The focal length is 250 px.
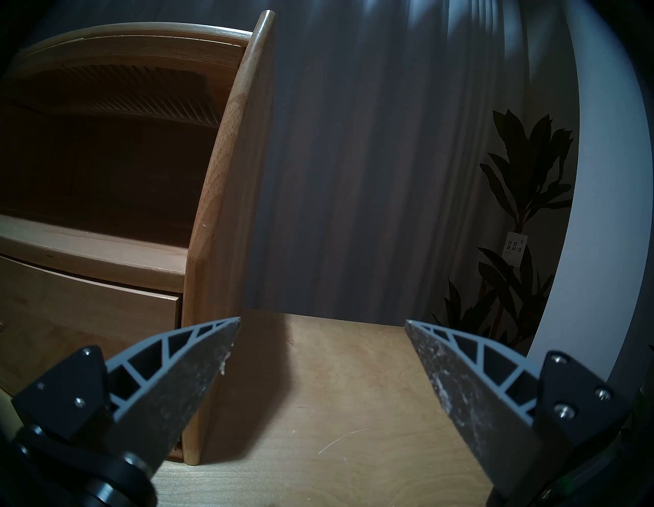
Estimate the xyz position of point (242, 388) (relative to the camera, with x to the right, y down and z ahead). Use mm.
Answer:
(-98, 166, 287)

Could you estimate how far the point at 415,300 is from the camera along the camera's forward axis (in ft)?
3.827

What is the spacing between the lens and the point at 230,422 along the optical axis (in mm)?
232

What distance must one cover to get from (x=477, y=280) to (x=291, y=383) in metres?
1.206

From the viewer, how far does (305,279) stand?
1073 mm

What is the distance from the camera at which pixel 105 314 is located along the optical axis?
0.141 metres

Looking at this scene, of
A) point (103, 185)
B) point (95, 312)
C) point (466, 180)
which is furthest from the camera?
point (466, 180)

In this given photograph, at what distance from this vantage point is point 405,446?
0.243 metres

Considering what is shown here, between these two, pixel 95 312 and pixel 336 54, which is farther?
pixel 336 54

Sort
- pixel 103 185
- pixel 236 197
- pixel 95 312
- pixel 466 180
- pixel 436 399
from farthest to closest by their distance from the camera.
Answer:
pixel 466 180 → pixel 103 185 → pixel 436 399 → pixel 236 197 → pixel 95 312

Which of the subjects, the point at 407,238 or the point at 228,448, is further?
the point at 407,238

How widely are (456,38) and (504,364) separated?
1.531 meters

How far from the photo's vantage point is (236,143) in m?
0.166

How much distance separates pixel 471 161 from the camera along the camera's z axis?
1089mm

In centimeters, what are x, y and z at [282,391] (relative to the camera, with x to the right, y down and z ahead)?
(-5.2, 17.4, 29.9)

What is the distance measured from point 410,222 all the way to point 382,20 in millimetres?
931

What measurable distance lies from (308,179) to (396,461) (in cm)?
94.6

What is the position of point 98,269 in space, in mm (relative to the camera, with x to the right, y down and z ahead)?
(-142, 11, 137)

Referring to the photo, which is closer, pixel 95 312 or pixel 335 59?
pixel 95 312

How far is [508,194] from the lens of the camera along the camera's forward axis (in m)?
0.959

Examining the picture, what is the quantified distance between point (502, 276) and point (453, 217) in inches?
14.51

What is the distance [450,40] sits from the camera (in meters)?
0.990

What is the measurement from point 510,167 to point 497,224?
0.380m
